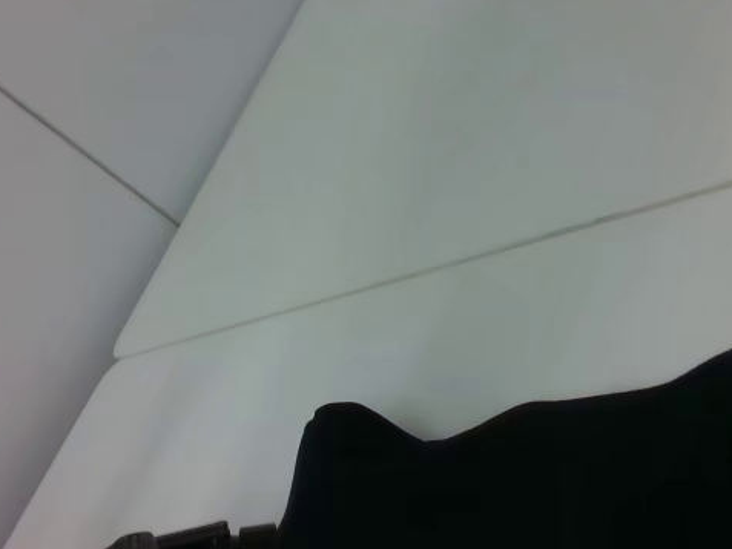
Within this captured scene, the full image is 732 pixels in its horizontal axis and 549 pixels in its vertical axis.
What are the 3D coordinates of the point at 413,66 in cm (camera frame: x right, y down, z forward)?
(4.0, -17.5, 77.9)

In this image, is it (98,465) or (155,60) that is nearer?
(98,465)

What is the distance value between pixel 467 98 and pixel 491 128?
6.2 cm

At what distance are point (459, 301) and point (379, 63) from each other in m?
0.379

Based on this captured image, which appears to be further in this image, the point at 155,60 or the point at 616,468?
the point at 155,60

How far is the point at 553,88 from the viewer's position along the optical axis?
59.3 centimetres

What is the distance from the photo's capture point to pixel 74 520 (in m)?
0.730

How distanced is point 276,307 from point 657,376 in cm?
35.7

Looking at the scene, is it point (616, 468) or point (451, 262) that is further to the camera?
point (451, 262)

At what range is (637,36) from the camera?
55.8 centimetres

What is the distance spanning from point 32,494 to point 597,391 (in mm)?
642

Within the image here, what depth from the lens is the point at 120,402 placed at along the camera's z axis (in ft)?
2.659

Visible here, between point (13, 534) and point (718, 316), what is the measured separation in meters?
0.651

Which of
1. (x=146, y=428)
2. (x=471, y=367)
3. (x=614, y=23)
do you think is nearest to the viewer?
(x=471, y=367)

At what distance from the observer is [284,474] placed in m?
0.551

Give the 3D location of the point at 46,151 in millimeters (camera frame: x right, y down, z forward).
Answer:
(-318, -123, 920)

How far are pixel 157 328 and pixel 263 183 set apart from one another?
0.553ft

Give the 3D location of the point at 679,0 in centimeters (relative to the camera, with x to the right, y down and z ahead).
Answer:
(18.3, -16.0, 54.8)

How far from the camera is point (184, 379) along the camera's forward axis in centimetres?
74.0

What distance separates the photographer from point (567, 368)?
1.420ft

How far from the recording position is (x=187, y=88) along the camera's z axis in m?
1.031

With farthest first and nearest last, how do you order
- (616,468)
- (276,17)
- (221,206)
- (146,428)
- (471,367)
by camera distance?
(276,17)
(221,206)
(146,428)
(471,367)
(616,468)

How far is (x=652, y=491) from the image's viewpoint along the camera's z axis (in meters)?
0.332
